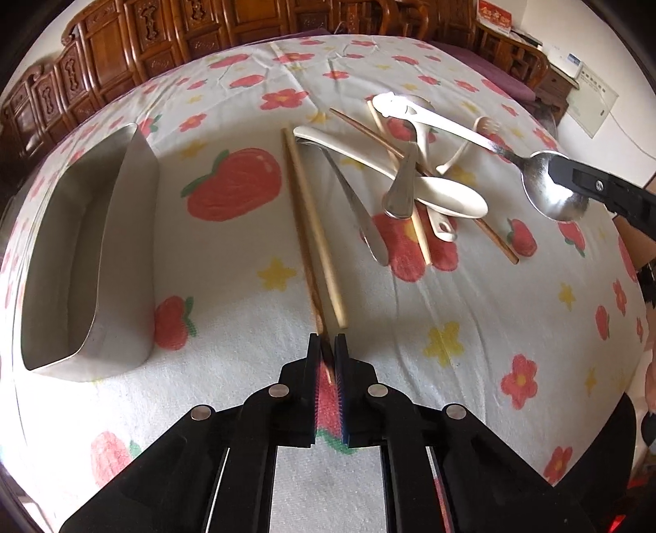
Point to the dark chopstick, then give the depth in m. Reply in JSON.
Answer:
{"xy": [308, 270], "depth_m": 0.144}

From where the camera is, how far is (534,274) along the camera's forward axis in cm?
14.3

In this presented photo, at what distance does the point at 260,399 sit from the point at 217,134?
23.7 cm

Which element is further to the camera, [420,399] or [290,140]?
[290,140]

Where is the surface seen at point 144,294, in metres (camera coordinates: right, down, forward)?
(-0.112, 0.010, 0.125)

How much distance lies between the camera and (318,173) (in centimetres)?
17.3

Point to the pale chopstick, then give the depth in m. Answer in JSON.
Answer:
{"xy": [315, 229], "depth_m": 0.154}

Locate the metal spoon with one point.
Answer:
(550,192)

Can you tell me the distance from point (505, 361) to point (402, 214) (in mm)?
113

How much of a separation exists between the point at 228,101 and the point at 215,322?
26.2cm

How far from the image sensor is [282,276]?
0.142 metres

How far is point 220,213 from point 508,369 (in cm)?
21.5

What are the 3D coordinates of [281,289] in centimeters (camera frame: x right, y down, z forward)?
(-2.6, 0.6, 13.9)

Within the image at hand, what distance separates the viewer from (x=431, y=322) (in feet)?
0.433

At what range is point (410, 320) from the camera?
13.2 centimetres

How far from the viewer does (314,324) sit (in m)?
0.132

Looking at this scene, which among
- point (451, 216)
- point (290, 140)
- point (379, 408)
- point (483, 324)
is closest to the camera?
point (379, 408)

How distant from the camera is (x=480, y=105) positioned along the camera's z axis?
0.241m

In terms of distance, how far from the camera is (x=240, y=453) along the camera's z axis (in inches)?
1.94

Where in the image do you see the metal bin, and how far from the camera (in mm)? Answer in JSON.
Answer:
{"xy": [135, 204], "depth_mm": 133}

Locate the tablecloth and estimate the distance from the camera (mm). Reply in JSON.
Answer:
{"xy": [230, 254], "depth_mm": 148}

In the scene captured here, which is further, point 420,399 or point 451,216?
point 451,216
